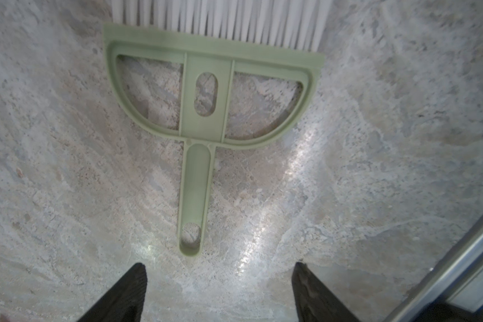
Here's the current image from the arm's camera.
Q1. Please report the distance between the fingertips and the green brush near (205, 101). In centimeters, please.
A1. 8.6 centimetres

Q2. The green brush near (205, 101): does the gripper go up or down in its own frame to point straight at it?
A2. up

